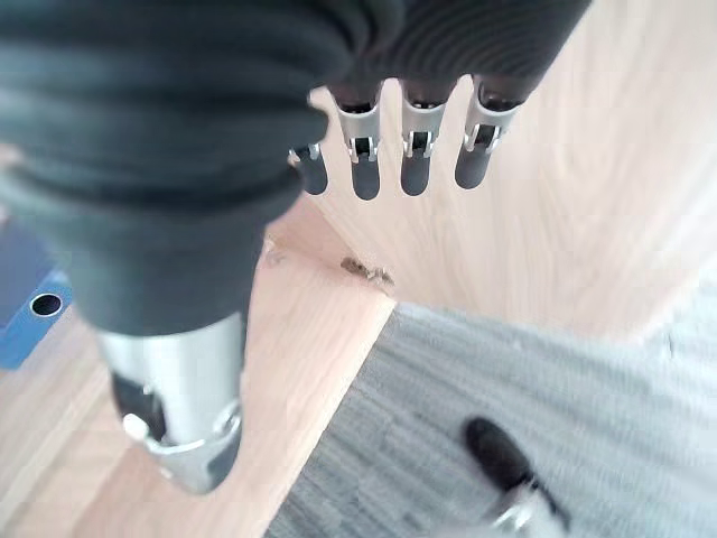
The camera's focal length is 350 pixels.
What's the range from the camera to the point at (x=433, y=457), in centimetres? Number only. -> 63.1
Which of these two is further from the camera: the point at (x=552, y=407), the point at (x=236, y=213)? -> point at (x=552, y=407)
What is the true 3D distance from the point at (x=552, y=407) to the point at (x=646, y=391), in centimetres? Number only. -> 14.7
